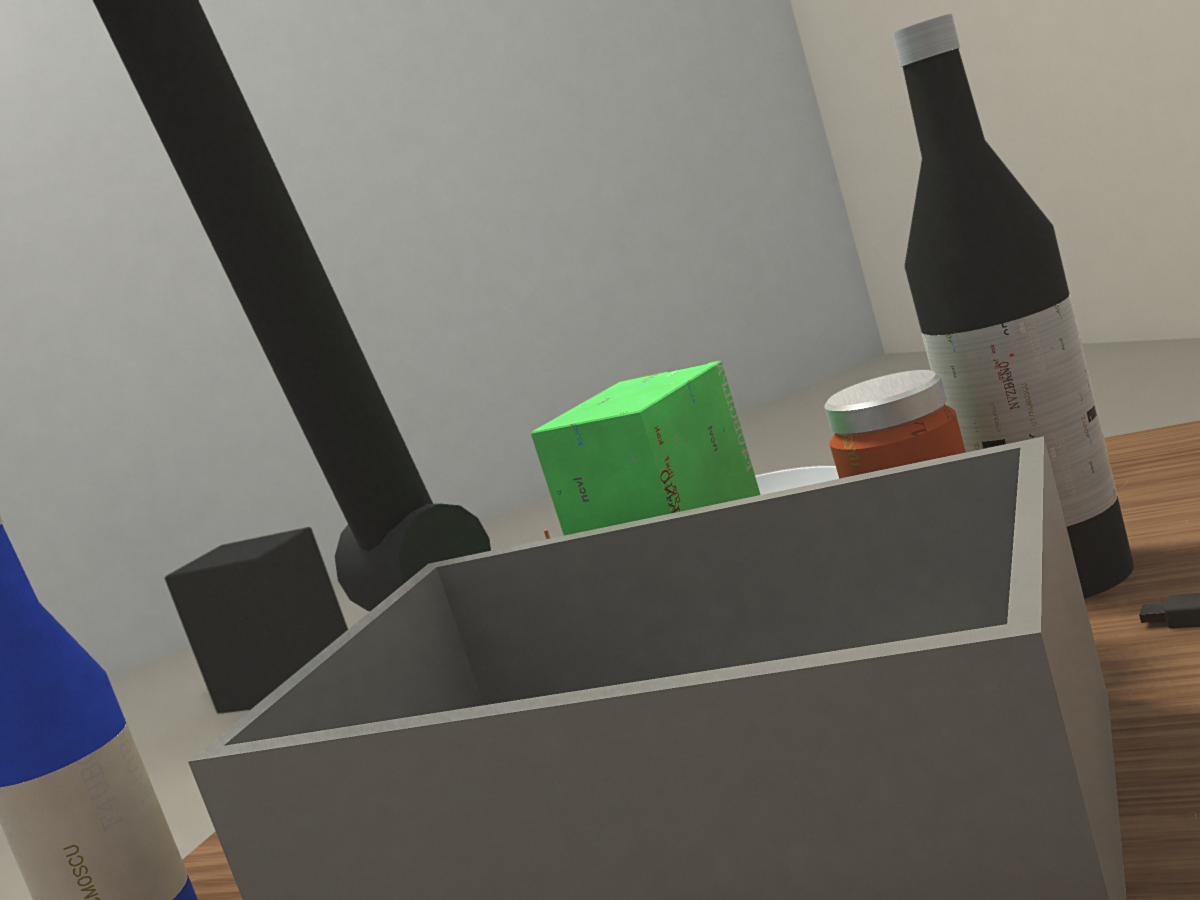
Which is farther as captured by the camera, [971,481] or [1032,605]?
[971,481]

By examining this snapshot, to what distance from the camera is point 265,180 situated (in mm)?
702

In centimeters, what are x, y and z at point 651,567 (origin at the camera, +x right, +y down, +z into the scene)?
(2.4, 5.5, 60.1)

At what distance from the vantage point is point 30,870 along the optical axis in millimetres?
533

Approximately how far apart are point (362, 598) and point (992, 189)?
423mm

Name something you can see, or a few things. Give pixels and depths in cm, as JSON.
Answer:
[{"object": "bottle", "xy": [1002, 305], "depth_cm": 63.6}]

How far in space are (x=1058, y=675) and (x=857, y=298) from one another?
4.596m

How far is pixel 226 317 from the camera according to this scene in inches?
150.19

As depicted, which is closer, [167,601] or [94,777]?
[94,777]

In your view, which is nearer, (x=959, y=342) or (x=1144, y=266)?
(x=959, y=342)

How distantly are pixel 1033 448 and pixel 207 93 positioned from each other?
0.455 meters

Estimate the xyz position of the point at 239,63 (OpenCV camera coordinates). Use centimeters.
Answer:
(-106.1, -113.8, 380.6)

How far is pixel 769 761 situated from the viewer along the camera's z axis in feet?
1.290

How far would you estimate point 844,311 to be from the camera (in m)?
4.825

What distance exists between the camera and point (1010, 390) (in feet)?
2.119

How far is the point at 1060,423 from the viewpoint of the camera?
64.9cm

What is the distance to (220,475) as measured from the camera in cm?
382.3

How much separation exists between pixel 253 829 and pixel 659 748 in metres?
0.163
